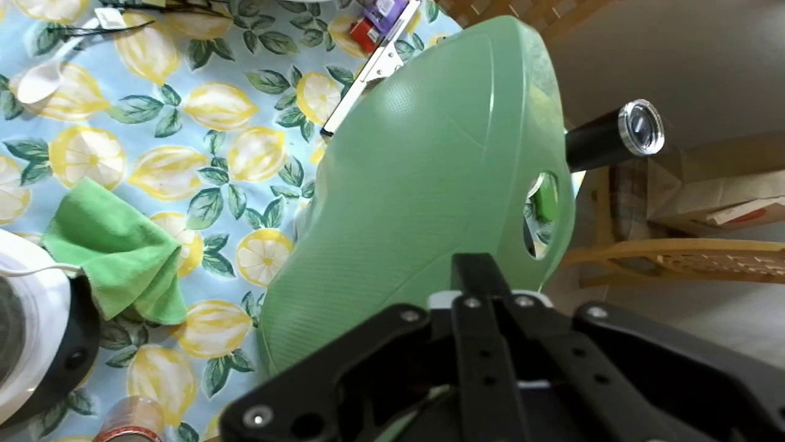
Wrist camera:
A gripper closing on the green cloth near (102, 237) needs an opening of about ten centimetres.
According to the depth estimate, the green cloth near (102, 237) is forty-seven centimetres from the camera.
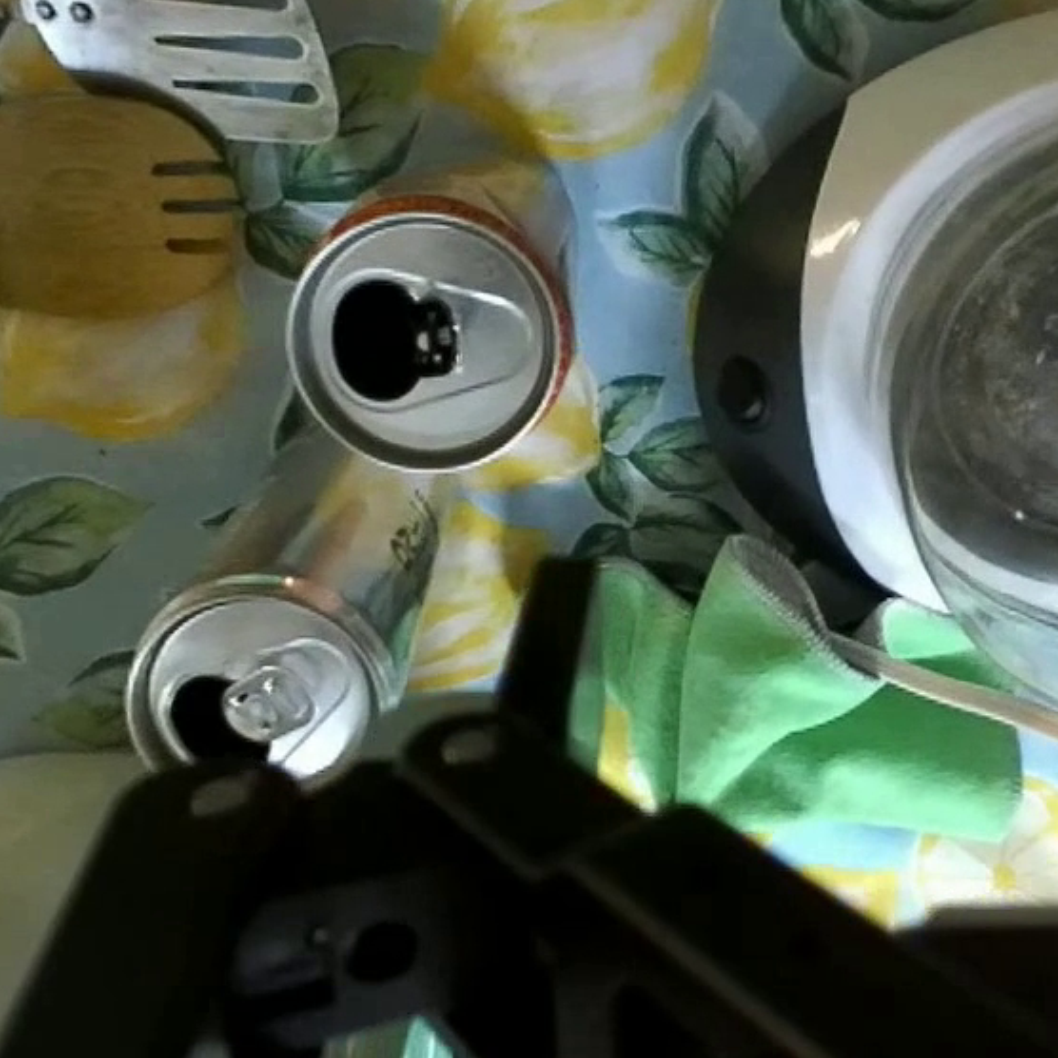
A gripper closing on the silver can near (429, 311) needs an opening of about six centimetres.
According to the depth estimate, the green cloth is forty-three centimetres from the camera.
